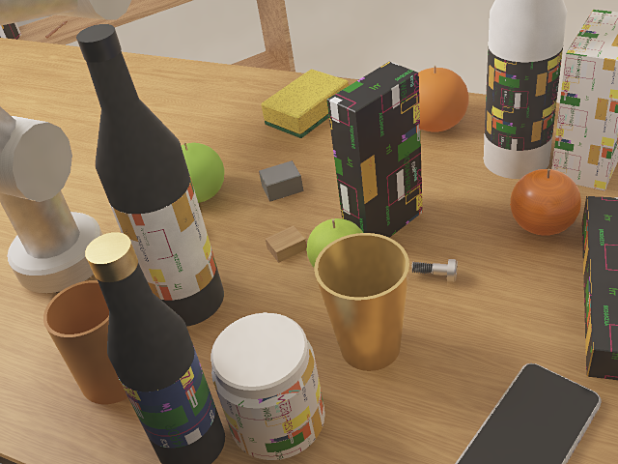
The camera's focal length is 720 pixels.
physical length of the sponge located at (302, 102) ... 11.8 centimetres
the cup located at (370, 316) width, estimated ... 7.1 centimetres
the cup located at (370, 316) span ... 12.1 centimetres
the block located at (281, 181) real width ... 4.6 centimetres
